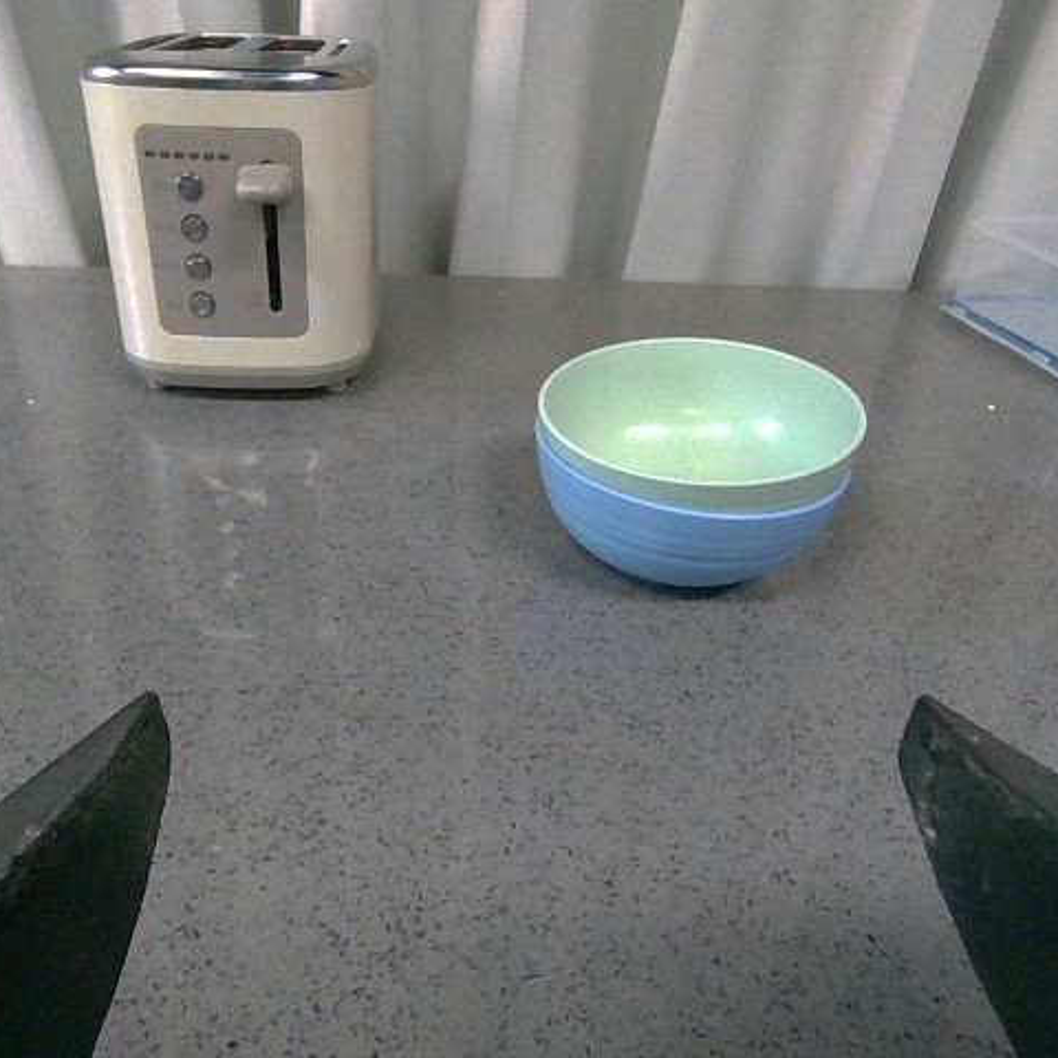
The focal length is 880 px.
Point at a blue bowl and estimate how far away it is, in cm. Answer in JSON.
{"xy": [691, 536], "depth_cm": 34.4}
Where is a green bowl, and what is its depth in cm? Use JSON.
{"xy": [699, 422], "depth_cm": 44.2}
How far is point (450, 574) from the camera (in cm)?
38.3
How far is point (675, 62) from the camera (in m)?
0.68
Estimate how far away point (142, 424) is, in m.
0.50
